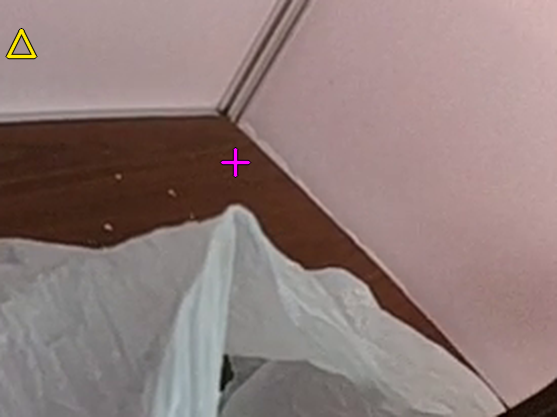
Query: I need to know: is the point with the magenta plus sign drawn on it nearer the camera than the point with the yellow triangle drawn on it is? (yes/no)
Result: No.
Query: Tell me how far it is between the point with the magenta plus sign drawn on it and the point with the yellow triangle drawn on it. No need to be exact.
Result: Roughly 30 cm.
